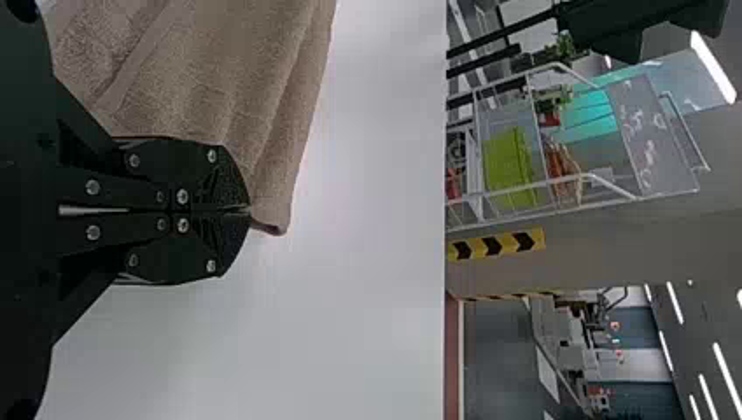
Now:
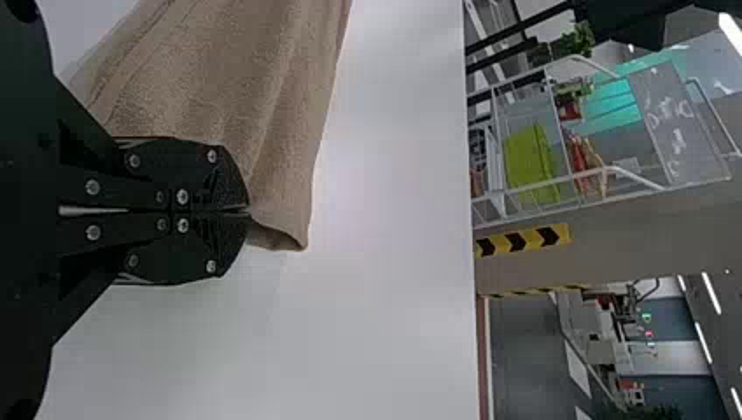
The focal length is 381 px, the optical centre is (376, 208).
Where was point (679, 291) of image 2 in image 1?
[646, 300]
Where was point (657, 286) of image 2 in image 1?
[625, 295]
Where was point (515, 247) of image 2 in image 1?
[491, 251]
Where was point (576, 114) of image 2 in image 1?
[555, 121]
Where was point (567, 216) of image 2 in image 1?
[543, 221]
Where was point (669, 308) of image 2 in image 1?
[636, 317]
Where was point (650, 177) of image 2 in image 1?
[623, 186]
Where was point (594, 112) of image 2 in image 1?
[572, 121]
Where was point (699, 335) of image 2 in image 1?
[662, 344]
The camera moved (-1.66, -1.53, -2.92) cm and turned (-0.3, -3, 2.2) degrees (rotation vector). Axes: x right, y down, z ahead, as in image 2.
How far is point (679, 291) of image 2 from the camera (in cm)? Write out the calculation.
Same point in image 1: (646, 300)
Lens distortion: small
With the camera's turn undone = (646, 300) rotated by (0.3, 3, -2.2) degrees = (680, 290)
Shift in x = 680 − 679 = 1 px, too small to triangulate
Depth ≈ 1042.3 cm
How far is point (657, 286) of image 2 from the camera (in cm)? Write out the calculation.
Same point in image 1: (625, 295)
Lens distortion: small
With the camera's turn undone = (625, 295) rotated by (0.3, 3, -2.2) degrees = (657, 286)
Shift in x = 657 − 657 = 0 px, too small to triangulate
Depth ≈ 1054.8 cm
